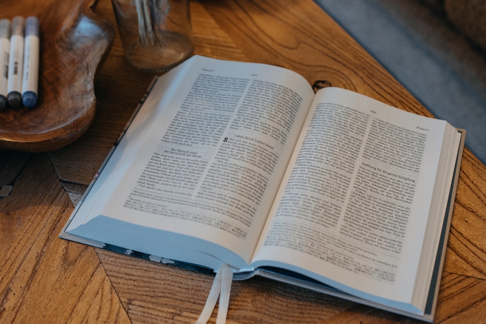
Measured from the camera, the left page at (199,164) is 588 millimetres away.
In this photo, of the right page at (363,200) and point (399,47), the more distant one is point (399,47).
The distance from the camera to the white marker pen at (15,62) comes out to 655 millimetres.
